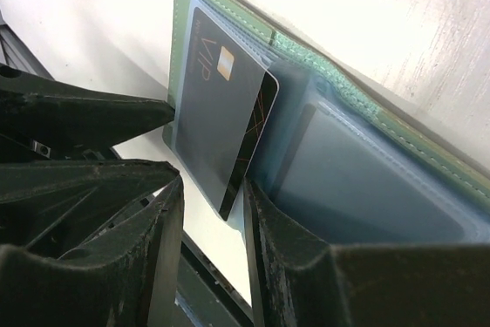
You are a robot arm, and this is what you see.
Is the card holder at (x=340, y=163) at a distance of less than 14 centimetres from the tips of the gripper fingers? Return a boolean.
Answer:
True
